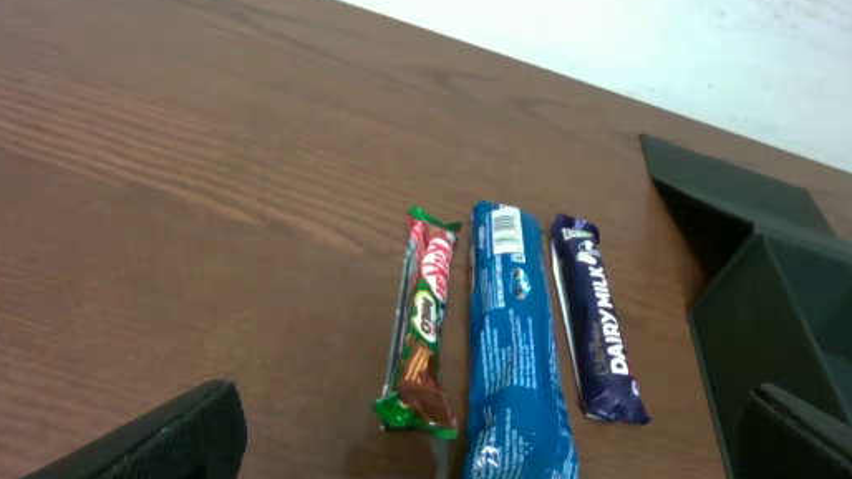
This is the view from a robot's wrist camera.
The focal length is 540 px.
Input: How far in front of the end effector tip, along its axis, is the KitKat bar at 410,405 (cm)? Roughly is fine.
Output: 10
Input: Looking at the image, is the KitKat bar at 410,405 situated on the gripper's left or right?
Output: left
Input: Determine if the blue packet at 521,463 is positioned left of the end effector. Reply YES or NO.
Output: NO
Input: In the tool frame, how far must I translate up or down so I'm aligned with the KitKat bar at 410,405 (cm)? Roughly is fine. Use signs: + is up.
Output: -10
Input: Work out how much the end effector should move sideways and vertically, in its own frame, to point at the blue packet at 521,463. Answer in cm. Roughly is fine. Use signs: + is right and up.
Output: 1, -11
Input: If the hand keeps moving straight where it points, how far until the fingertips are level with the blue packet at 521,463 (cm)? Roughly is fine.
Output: 8
